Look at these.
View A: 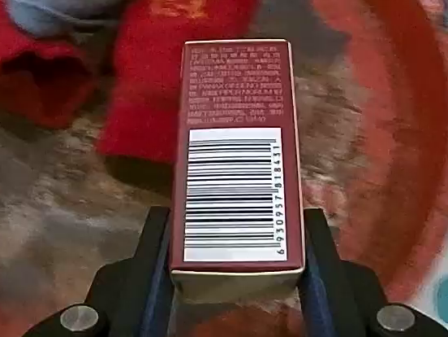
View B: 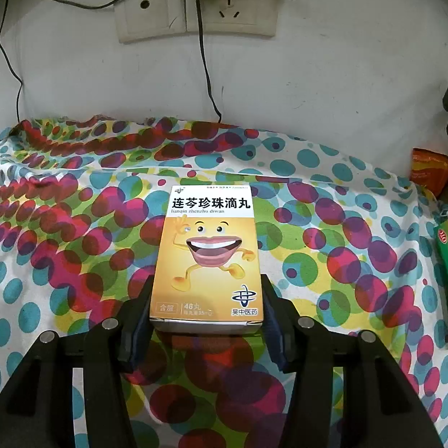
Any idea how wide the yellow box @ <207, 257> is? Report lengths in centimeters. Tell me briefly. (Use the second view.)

4.9 cm

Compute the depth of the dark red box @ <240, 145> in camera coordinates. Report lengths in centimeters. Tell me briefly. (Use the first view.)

The depth is 11.4 cm.

